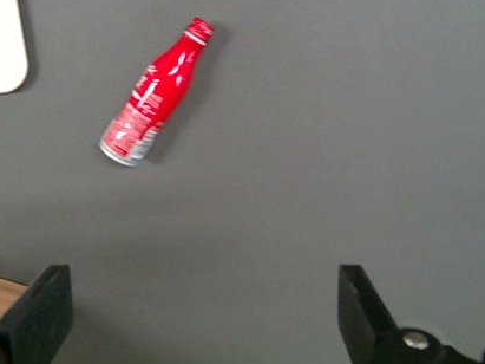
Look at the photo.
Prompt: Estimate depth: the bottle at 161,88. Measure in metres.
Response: 0.510 m

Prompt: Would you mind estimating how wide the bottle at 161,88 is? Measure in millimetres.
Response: 49 mm

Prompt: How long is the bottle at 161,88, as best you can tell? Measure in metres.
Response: 0.188 m

